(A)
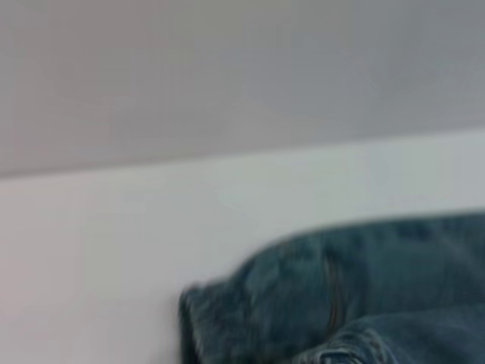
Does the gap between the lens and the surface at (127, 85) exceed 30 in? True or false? False
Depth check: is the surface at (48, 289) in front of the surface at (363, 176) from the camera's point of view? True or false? True
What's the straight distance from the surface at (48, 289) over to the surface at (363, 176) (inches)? About 11.8 in
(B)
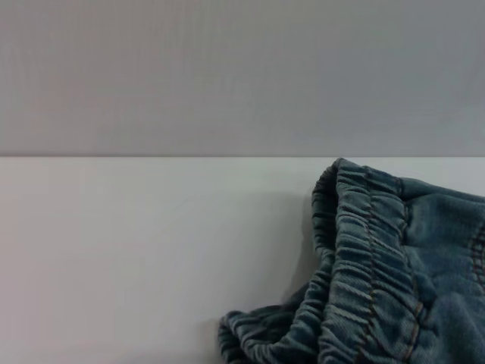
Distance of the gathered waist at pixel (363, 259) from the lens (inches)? About 8.6 in
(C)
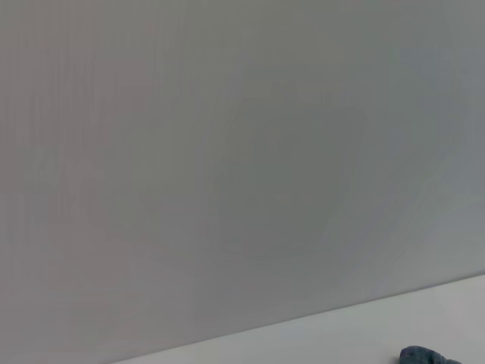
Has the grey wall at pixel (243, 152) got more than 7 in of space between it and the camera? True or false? True
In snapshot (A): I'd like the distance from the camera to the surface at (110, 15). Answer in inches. About 13.3 in
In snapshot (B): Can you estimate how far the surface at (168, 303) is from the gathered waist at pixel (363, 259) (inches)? About 4.2 in
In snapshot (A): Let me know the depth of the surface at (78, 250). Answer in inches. About 14.7 in
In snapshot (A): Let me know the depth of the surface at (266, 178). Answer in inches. About 17.4 in
